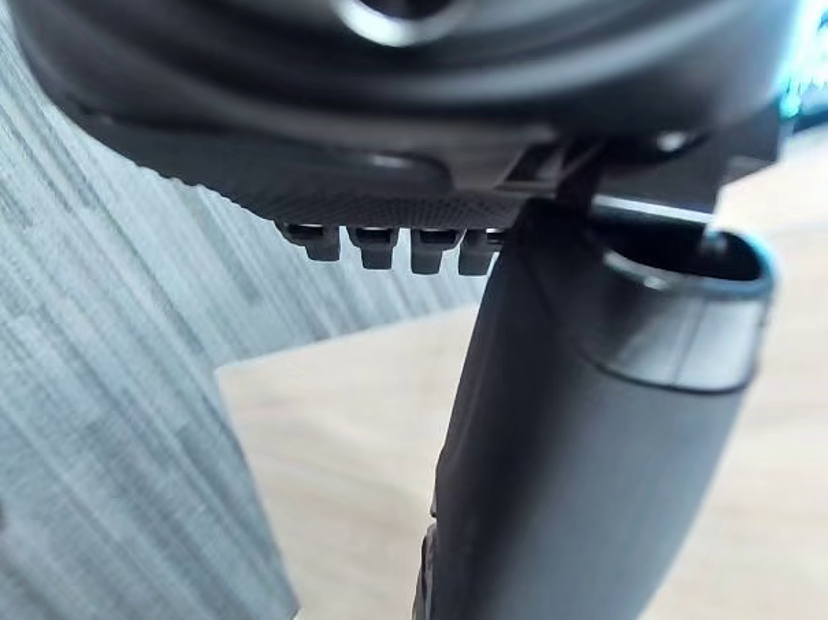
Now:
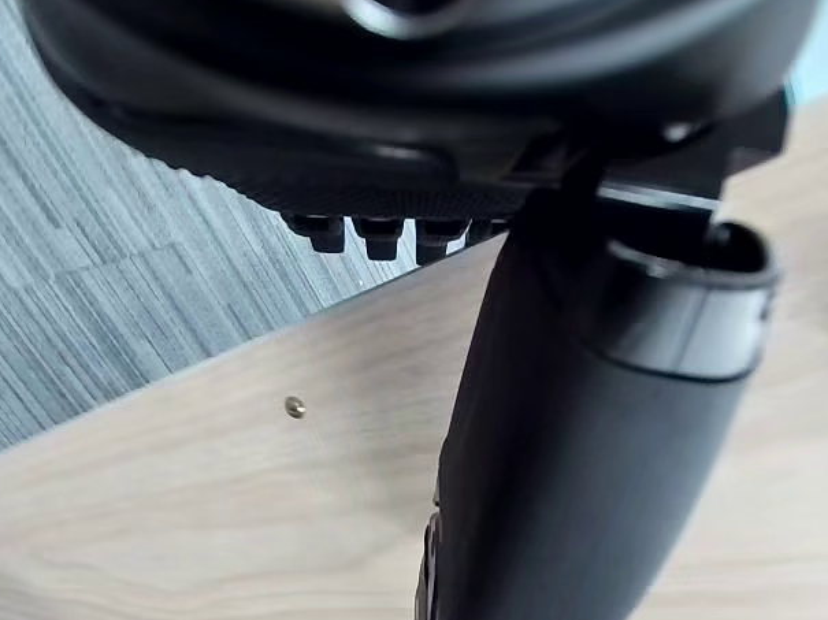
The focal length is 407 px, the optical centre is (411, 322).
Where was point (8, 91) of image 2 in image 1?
hidden
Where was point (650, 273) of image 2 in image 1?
on the gripper
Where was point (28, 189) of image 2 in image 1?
hidden
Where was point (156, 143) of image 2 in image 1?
on the gripper
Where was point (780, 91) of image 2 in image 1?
on the gripper
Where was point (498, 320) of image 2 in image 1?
on the gripper
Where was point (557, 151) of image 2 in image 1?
on the gripper
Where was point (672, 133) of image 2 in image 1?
on the gripper
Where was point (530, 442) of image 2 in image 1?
on the gripper
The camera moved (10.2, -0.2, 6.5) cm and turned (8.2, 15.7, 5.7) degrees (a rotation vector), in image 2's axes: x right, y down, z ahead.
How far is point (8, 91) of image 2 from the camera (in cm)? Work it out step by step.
In image 1: hidden, so can't triangulate
Depth ≈ 65.3 cm
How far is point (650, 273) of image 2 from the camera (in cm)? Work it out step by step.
In image 1: it moves with the camera, so can't triangulate
Depth ≈ 4.0 cm
